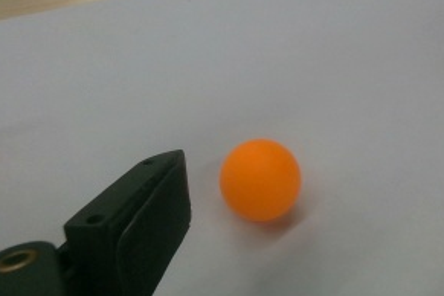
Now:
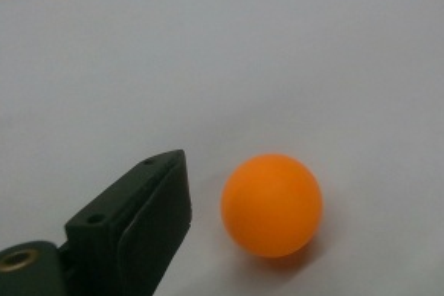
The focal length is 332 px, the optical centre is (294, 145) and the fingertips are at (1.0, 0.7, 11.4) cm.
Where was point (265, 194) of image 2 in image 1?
[255, 170]
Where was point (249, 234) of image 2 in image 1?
[243, 202]
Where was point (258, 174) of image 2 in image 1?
[249, 156]
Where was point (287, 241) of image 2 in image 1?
[274, 207]
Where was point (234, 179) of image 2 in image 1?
[229, 160]
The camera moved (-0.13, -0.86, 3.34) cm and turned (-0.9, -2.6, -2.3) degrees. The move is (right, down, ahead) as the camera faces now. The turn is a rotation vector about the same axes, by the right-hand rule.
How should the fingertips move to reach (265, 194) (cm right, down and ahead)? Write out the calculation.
Match in image 1: (255, 170)
Lens distortion: small
Corrected for the turn = (255, 170) rotated by (0.9, 2.6, 2.3) degrees = (269, 163)
Parallax in y = 163 - 194 = -31 px
Pixels from centre = 163 - 145 = 18 px
Depth = (focal length × move down - pixels from centre × move ahead) / parallax = (332 × (-0.86) - 18 × 3.34) / (-31) = (-285.52 - 60.12) / (-31) = -345.64 / (-31) = 11.1 cm
Right of the camera = (x - centre x) × depth / focal length = (265 - 294) × 11.1 / 332 = -1.0 cm
Down from the camera = (y - centre y) × depth / focal length = (194 - 145) × 11.1 / 332 = 1.6 cm
From the fingertips = (right, down, depth) - fingertips = (-1.0, 1.6, 11.1) - (1.0, 0.7, 11.4) = (-2.0, 0.9, -0.3) cm
Would the fingertips close on that exact spot? yes
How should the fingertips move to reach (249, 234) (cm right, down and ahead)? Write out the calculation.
Match in image 1: (243, 202)
Lens distortion: small
Corrected for the turn = (243, 202) rotated by (0.9, 2.6, 2.3) degrees = (256, 195)
Parallax in y = 195 - 234 = -39 px
Pixels from centre = 195 - 145 = 50 px
Depth = (focal length × move down - pixels from centre × move ahead) / parallax = (332 × (-0.86) - 50 × 3.34) / (-39) = (-285.52 - 167) / (-39) = -452.52 / (-39) = 11.6 cm
Right of the camera = (x - centre x) × depth / focal length = (249 - 294) × 11.6 / 332 = -1.6 cm
Down from the camera = (y - centre y) × depth / focal length = (234 - 145) × 11.6 / 332 = 3.1 cm
From the fingertips = (right, down, depth) - fingertips = (-1.6, 3.1, 11.6) - (1.0, 0.7, 11.4) = (-2.6, 2.4, 0.2) cm
Would the fingertips close on that exact spot? no
